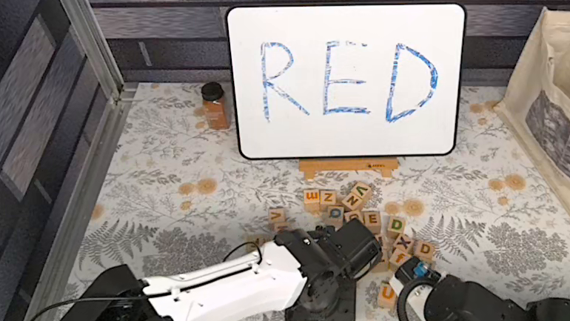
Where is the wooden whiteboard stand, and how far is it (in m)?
(309, 166), 1.047 m
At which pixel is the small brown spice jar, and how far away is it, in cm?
(215, 107), 110.0 cm
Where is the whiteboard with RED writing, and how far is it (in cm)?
(309, 81), 97.9 cm
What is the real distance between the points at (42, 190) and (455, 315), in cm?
81.1
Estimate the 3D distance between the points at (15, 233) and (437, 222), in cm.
74.1
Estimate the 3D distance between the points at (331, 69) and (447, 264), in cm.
40.6
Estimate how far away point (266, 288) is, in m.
0.56
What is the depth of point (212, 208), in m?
1.03
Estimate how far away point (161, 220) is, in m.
1.01
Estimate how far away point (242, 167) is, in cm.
109.2
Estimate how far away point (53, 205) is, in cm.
104.0
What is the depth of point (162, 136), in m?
1.15
